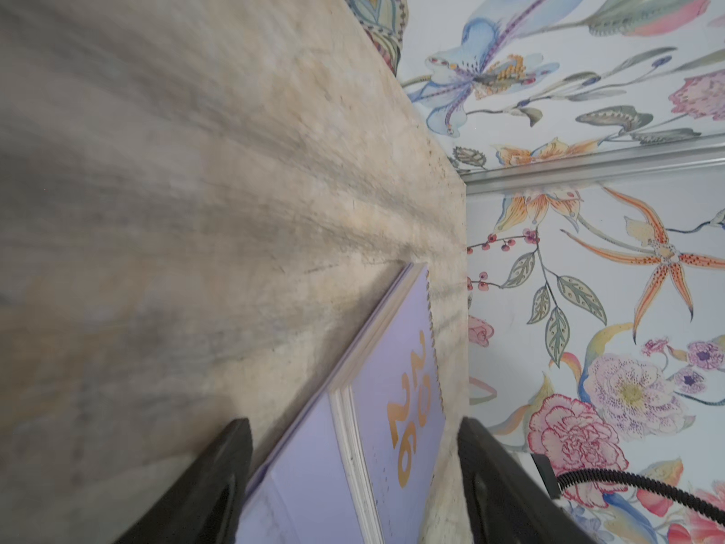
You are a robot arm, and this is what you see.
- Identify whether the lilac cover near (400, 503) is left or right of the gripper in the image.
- Easy: right.
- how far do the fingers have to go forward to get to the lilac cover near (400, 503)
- Around 3.9 centimetres forward.
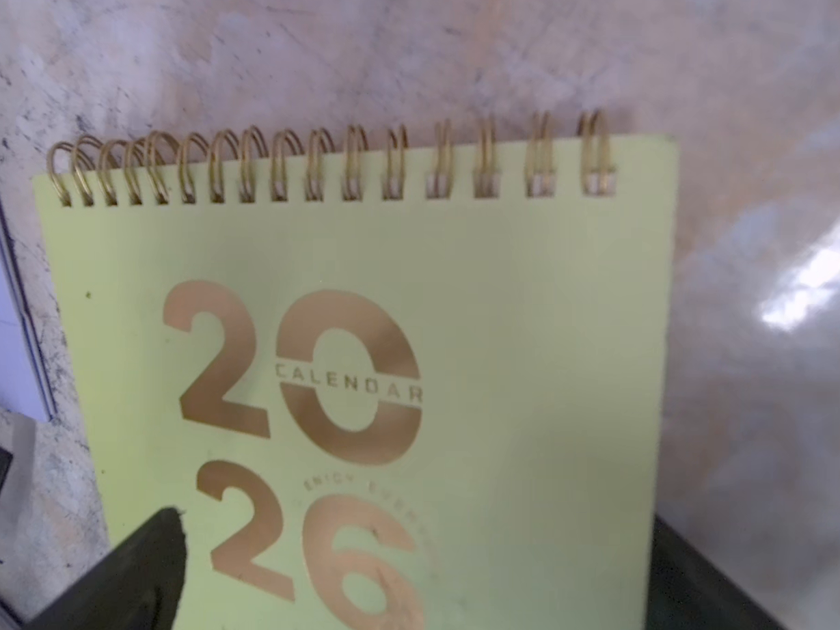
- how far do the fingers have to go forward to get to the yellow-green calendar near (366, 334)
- Around 1.3 centimetres forward.
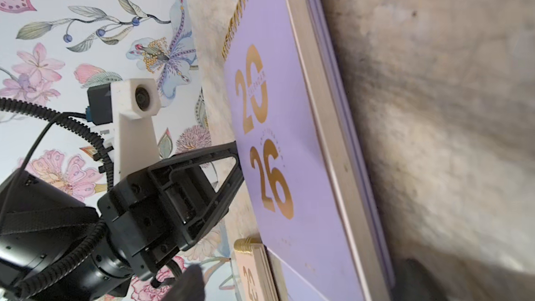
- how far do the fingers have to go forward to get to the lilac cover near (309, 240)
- Around 2.8 centimetres forward.
